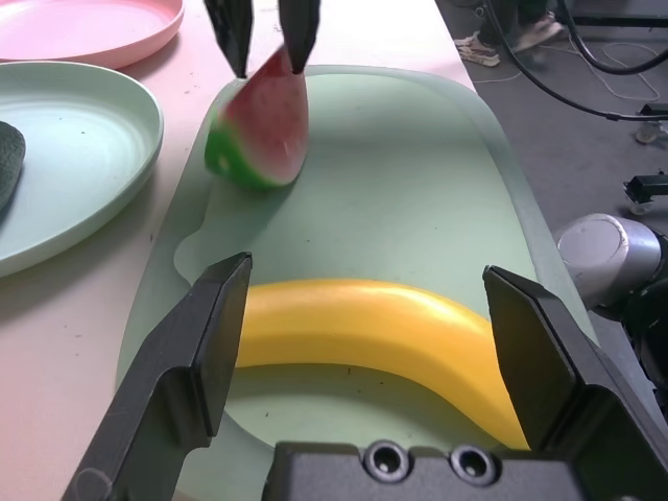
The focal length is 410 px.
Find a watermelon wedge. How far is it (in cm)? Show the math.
Pixel: (258, 136)
Endpoints: (239, 184), (291, 71)
Span in pixels = √((291 - 239)² + (184 - 71)²) = 124 px
True span ≈ 6.8 cm
Depth = focal length × true span / span in pixels = 410 × 6.8 / 124 = 22.5 cm
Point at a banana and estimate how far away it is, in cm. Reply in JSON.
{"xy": [409, 333], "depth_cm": 14.8}
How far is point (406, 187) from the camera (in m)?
0.262
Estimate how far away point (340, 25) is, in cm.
42.7
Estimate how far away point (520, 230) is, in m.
0.239
